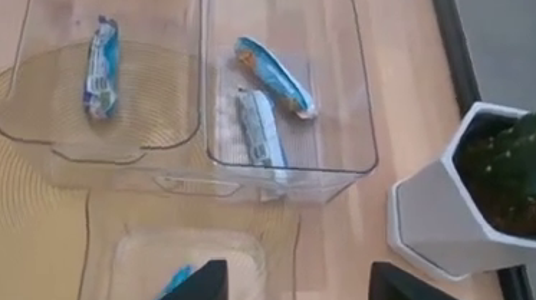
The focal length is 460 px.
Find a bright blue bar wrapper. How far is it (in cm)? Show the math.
Position in the image: (250, 53)
Edge pixels: (238, 40), (316, 117)
Size in pixels = √((316 − 238)² + (117 − 40)²) = 110 px
True size ≈ 12.8 cm
Distance from the camera = focal length × true size / size in pixels = 460 × 12.8 / 110 = 53.5 cm
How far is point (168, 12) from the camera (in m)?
0.57
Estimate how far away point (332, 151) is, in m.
0.53
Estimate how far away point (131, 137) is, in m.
0.50
